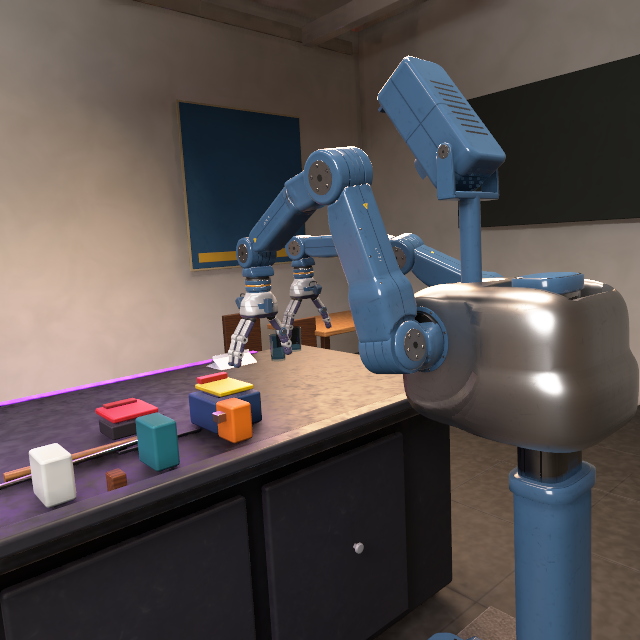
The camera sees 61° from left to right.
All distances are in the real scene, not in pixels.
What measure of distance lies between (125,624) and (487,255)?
4414 millimetres

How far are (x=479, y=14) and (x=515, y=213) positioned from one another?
5.780 ft

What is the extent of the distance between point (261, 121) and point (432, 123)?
13.791 ft

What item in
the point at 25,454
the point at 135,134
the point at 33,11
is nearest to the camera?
the point at 25,454

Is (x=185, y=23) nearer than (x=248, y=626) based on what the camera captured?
No

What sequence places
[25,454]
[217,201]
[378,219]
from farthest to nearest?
[217,201], [25,454], [378,219]

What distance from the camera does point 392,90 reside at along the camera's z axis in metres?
1.120

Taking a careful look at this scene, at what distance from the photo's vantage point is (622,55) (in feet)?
12.862

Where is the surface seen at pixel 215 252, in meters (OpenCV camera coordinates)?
(-0.903, -0.583, 4.732)

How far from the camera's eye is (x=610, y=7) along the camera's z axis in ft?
12.917

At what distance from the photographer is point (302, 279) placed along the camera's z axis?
5.131ft

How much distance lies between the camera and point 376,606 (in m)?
1.719

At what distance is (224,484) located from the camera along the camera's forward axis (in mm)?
1206

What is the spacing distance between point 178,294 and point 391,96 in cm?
375.5

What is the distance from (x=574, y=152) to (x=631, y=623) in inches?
130.81

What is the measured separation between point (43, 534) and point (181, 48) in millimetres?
4431

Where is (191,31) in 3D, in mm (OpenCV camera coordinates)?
(-1062, -2384, 4525)

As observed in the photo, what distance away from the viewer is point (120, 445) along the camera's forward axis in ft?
4.429

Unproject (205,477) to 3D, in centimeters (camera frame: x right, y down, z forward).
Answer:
(-24.0, 33.0, 114.9)

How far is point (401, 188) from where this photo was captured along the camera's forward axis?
18.313 feet

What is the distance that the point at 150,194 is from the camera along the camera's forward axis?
439.8 cm

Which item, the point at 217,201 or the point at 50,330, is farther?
the point at 217,201
